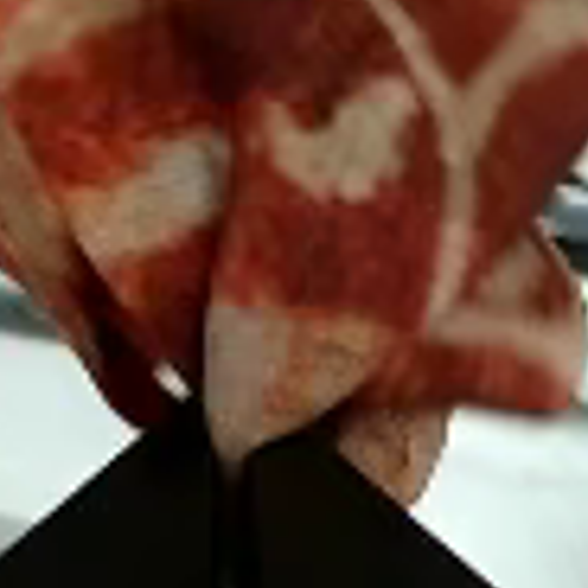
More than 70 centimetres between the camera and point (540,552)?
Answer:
no
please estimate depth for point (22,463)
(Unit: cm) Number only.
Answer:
46.7
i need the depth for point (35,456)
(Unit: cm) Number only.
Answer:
46.6
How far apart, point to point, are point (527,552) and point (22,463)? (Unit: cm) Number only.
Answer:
16.3
